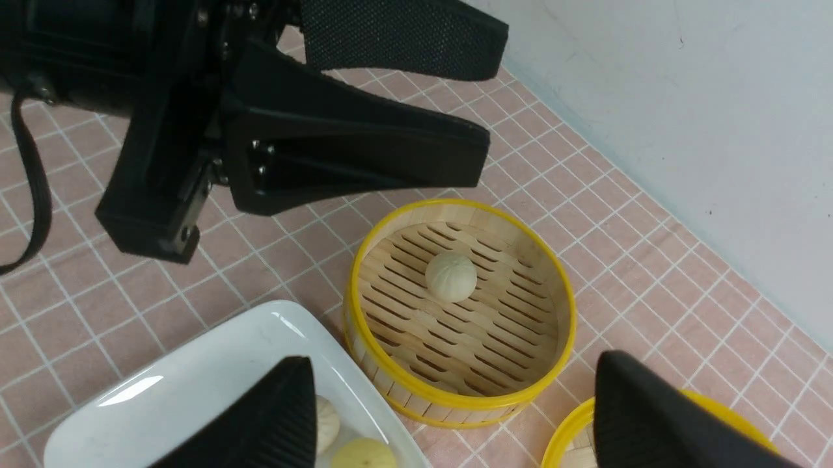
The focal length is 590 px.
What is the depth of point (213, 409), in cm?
51.7
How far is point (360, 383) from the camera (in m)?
0.545
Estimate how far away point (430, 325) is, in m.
0.582
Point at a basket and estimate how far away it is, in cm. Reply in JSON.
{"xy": [461, 359], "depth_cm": 56.9}
